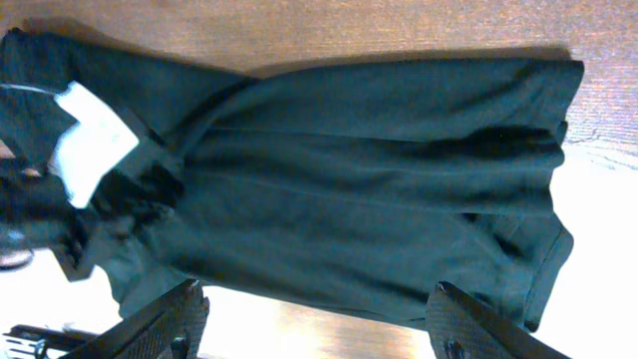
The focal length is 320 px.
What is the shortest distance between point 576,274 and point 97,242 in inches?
16.51

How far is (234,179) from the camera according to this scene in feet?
1.162

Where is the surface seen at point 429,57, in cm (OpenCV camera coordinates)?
(9.8, -10.4, 27.8)

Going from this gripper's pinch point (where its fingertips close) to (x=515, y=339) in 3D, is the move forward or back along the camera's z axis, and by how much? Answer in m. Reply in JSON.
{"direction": "back", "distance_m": 0.034}

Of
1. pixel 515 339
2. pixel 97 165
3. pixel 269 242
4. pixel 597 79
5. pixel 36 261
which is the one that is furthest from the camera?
pixel 36 261

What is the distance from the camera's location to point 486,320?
0.223 ft

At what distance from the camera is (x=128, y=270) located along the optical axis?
1.430 feet

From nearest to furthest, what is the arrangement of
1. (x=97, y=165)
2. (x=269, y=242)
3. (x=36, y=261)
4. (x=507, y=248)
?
(x=97, y=165) → (x=507, y=248) → (x=269, y=242) → (x=36, y=261)

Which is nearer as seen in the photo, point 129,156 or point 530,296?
point 129,156

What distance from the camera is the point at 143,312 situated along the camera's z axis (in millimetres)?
70

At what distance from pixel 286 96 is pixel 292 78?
0.057ft

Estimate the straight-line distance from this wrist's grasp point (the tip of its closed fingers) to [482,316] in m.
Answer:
0.045

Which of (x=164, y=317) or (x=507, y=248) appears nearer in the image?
(x=164, y=317)

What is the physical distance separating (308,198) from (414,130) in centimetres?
12.8

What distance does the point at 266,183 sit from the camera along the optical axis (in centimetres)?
34.2

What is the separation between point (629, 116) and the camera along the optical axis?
25.6 centimetres

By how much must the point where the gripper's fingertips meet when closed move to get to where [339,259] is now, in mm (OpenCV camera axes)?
(26, 55, 264)

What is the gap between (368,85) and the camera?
11.39 inches

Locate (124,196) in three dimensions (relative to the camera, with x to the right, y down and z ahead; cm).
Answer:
(-15.9, 1.5, 26.6)

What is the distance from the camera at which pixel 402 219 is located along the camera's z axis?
0.325 meters

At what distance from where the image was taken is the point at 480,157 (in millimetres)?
265

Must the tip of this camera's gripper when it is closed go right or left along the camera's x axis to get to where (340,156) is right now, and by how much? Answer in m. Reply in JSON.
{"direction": "right", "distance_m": 0.023}

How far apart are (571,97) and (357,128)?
16.7 centimetres

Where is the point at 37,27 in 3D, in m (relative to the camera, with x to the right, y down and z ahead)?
(-0.316, -0.171, 0.364)

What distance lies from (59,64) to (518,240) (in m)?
0.511

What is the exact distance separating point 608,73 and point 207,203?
1.292 ft

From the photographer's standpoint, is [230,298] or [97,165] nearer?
[97,165]
